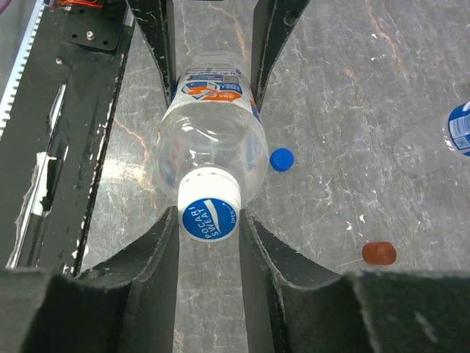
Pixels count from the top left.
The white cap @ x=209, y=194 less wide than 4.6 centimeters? Yes.
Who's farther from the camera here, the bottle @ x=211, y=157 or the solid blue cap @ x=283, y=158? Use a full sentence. Of the bottle @ x=211, y=157 and the solid blue cap @ x=283, y=158, the one sitting further away is the solid blue cap.
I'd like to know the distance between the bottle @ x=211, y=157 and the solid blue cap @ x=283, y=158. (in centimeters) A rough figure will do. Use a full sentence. Taking depth into account, the bottle @ x=211, y=157 and the solid blue cap @ x=283, y=158 are 28 centimeters apart.
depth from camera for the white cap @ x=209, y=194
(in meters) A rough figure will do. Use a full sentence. In this image, the depth of the white cap @ x=209, y=194 is roughly 0.14 meters.
